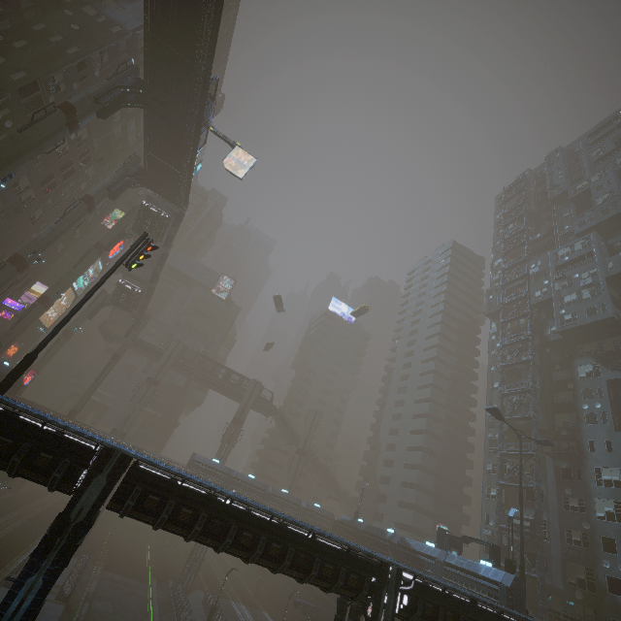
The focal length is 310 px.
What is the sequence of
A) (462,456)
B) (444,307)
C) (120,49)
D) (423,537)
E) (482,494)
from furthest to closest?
(444,307), (462,456), (423,537), (482,494), (120,49)

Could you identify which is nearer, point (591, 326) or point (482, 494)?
point (591, 326)

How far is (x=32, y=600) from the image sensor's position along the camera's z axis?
9.70 metres

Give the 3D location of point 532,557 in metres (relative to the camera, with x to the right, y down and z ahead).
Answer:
(22.65, 25.23, 31.72)

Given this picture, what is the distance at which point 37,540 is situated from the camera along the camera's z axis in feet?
115

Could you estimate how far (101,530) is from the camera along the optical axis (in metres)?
48.2

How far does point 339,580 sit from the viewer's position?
43.6 ft

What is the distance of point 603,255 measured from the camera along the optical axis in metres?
41.6

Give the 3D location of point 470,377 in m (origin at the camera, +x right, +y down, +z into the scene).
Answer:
(34.06, 14.39, 66.25)

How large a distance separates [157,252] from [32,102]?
68.3ft

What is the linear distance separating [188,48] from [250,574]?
71240 mm

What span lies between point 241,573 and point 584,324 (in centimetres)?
6704

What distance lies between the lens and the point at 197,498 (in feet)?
39.5

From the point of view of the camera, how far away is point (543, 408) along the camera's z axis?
126ft

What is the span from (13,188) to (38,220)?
6.84 metres

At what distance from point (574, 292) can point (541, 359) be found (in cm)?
977

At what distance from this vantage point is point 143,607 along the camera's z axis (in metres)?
33.1

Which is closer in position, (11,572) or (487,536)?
(11,572)

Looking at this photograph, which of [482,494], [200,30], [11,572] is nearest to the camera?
[200,30]

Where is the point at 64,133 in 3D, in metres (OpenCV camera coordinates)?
(-19.41, -13.97, 24.50)

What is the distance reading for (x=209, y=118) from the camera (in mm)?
32219

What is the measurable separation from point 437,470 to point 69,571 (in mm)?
50864

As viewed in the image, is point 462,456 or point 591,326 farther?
point 462,456
